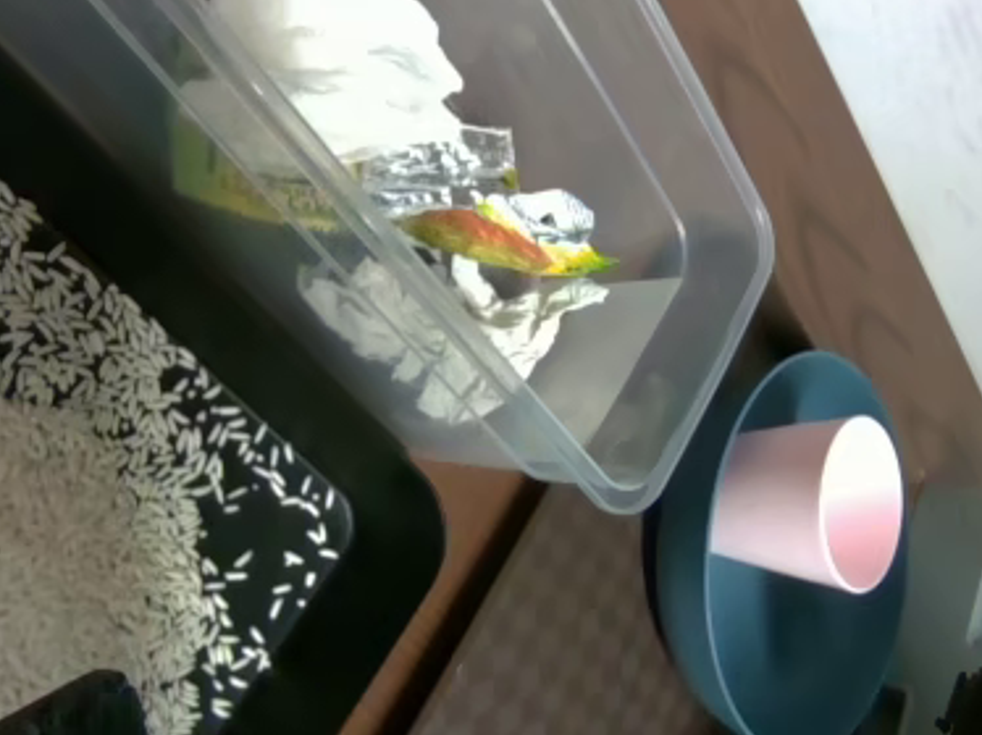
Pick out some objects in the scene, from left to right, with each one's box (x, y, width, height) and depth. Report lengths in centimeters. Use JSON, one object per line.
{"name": "crumpled white tissue", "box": [302, 257, 307, 168], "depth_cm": 24.3}
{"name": "pink cup", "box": [709, 417, 194, 176], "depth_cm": 35.0}

